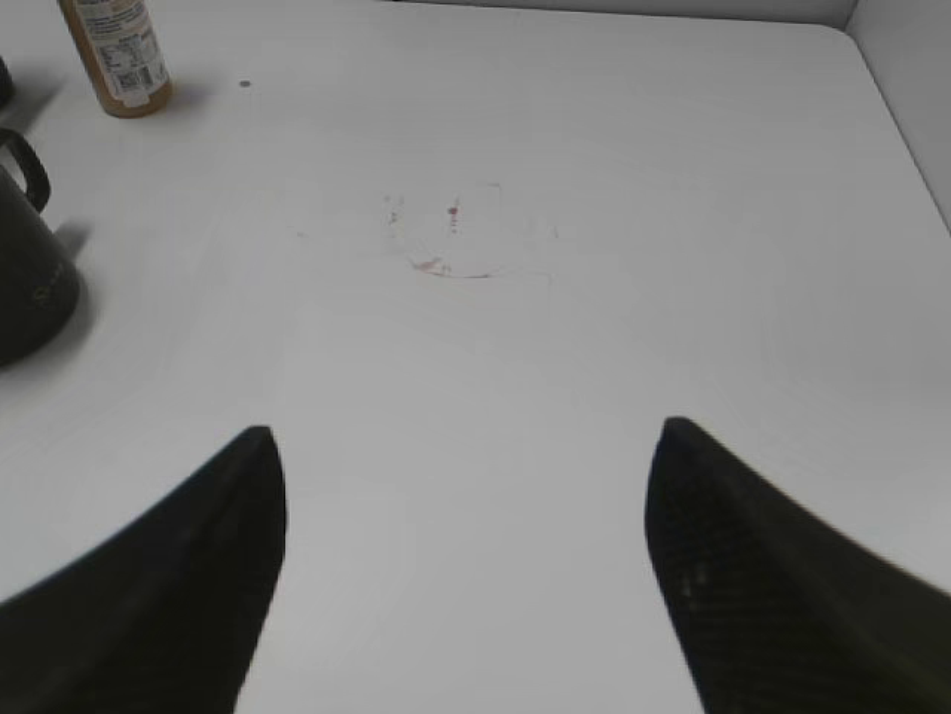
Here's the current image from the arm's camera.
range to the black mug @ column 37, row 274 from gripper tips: 33.7 centimetres
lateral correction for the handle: left
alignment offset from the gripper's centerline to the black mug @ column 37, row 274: left by 21.4 centimetres, down by 5.5 centimetres
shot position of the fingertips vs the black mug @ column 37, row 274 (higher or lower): lower
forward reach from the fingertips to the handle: 33.2 centimetres
